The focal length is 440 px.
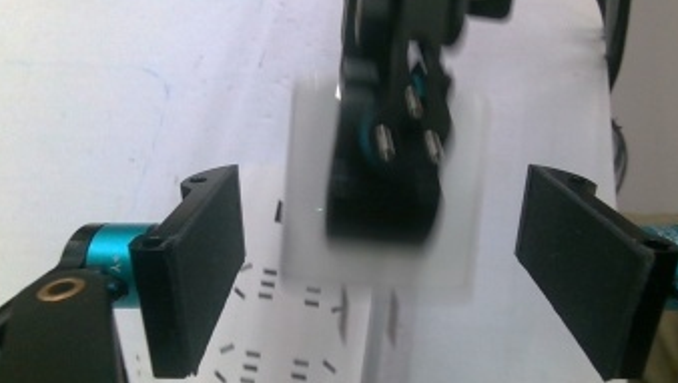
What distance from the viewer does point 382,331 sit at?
24.1cm

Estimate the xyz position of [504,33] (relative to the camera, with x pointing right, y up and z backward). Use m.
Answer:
(0.116, 0.111, -0.301)

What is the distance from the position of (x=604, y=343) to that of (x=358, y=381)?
0.145 metres

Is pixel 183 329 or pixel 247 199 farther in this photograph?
pixel 247 199

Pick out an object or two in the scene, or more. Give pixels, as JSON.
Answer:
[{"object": "blurred charger", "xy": [307, 179]}]

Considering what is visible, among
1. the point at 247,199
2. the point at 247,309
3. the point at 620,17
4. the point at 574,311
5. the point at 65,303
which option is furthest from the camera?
the point at 620,17

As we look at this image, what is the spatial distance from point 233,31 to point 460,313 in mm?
258

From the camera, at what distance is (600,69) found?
28.2cm

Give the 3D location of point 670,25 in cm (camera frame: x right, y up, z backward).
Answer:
(81.8, 41.0, -105.4)

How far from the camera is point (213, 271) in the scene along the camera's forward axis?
0.309ft

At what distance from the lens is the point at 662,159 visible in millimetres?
940

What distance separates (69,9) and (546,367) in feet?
1.433

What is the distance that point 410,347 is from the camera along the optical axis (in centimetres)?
23.7

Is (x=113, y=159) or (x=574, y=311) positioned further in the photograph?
(x=113, y=159)

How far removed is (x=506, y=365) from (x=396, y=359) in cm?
5.8

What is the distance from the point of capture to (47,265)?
0.281 m

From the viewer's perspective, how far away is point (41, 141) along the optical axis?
12.51 inches

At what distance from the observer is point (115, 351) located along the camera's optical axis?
5.9 centimetres
